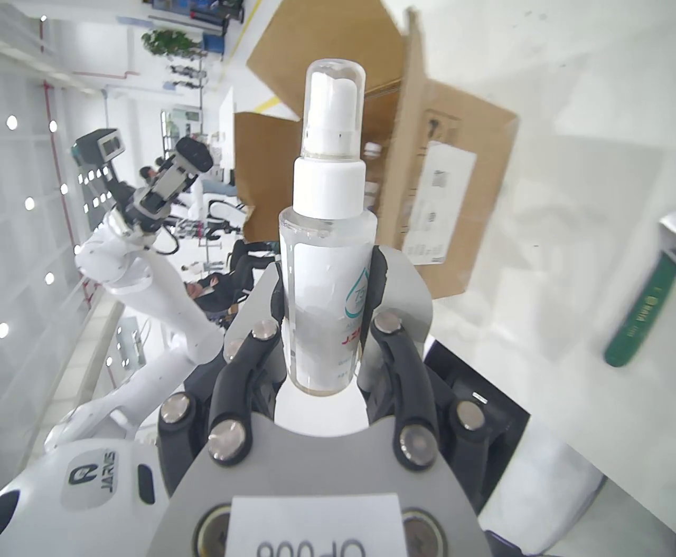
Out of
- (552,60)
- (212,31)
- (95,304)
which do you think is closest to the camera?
(552,60)

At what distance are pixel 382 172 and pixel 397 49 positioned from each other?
27.6 centimetres

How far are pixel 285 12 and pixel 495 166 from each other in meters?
0.278

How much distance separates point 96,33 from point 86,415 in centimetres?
695.9

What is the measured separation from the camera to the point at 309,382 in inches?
4.68

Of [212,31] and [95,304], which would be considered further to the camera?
[95,304]

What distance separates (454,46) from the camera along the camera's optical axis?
1.094ft

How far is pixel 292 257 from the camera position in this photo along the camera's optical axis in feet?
0.310

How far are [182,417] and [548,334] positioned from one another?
1.173 ft

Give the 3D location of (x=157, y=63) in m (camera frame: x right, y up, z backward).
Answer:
(-3.365, 4.007, -4.667)

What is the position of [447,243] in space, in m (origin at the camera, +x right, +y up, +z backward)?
(0.146, 0.028, -0.306)

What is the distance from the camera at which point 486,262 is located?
1.087 feet

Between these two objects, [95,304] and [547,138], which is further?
[95,304]

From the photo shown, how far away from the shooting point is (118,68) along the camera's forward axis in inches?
179.71

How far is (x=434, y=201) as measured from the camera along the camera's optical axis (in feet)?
0.890

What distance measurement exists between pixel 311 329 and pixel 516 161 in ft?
1.080

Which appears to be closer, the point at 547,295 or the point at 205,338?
the point at 547,295

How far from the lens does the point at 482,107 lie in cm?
24.8

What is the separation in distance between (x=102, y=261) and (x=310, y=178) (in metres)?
0.480

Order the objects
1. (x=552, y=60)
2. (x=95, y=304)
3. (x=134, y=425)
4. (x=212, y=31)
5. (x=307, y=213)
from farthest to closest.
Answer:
(x=95, y=304) > (x=212, y=31) > (x=134, y=425) > (x=552, y=60) > (x=307, y=213)

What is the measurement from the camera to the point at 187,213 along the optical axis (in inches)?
78.01

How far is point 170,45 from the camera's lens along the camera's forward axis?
4.171 meters

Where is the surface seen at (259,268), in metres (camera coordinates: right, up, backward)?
(-0.768, -0.020, -2.772)
